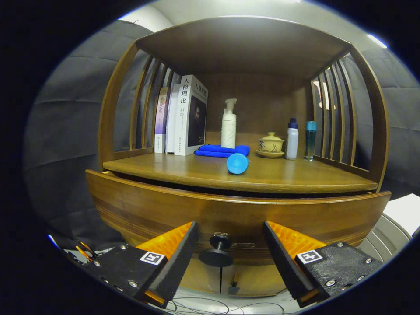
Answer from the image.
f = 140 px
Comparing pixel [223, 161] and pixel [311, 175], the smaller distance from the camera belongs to pixel [311, 175].
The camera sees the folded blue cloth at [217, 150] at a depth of 38 centimetres.
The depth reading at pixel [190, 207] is 14 centimetres.
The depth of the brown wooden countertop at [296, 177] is 19 centimetres.
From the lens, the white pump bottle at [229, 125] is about 41 centimetres away.
